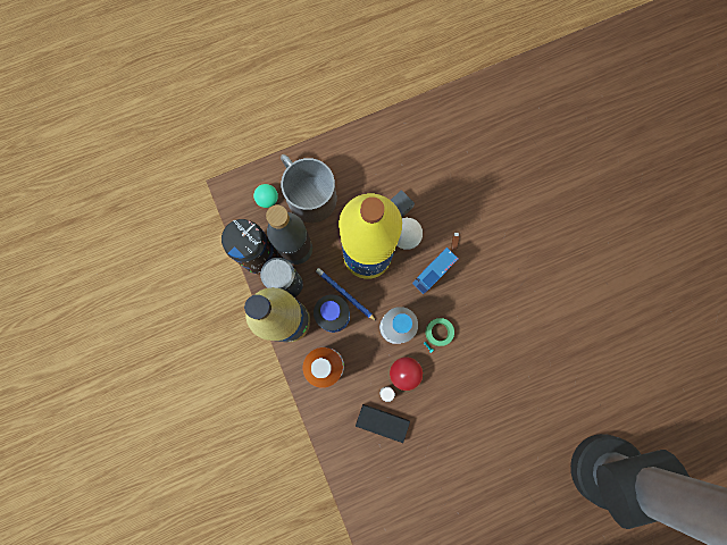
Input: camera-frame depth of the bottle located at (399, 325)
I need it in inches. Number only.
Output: 31.1
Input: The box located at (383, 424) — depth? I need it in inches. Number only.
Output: 34.5
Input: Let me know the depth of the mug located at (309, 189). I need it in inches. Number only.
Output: 37.6
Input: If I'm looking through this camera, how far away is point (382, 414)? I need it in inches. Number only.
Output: 34.5
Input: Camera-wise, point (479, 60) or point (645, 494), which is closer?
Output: point (645, 494)
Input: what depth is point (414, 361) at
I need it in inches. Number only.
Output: 34.3
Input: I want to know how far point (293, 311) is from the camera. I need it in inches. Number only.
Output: 28.6
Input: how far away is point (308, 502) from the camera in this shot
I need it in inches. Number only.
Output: 57.3
